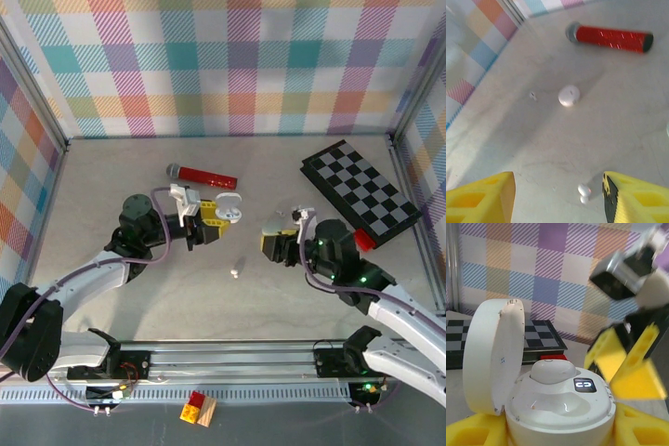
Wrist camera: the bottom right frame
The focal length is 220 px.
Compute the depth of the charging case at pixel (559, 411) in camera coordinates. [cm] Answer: 6.7
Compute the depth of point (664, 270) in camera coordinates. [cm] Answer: 62.7
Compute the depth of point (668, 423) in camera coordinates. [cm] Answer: 6.8
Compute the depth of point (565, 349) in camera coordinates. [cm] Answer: 56.8
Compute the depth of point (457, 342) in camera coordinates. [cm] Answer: 52.2
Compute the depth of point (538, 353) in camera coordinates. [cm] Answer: 55.1
